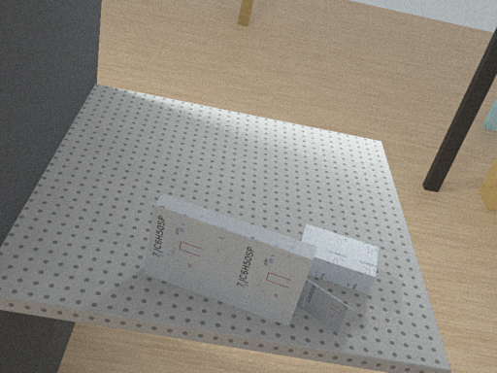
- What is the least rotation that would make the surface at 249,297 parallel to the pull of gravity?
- 0 degrees
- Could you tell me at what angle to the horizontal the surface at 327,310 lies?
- 90 degrees
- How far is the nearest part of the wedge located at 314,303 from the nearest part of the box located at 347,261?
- 1.0 centimetres
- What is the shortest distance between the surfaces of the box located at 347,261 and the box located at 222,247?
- 9.5 centimetres
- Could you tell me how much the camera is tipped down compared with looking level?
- 35 degrees
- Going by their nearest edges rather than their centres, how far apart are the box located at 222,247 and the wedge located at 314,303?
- 1.7 centimetres
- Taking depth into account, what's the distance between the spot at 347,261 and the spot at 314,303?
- 11.2 centimetres
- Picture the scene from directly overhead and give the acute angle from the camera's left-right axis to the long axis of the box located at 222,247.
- 16 degrees
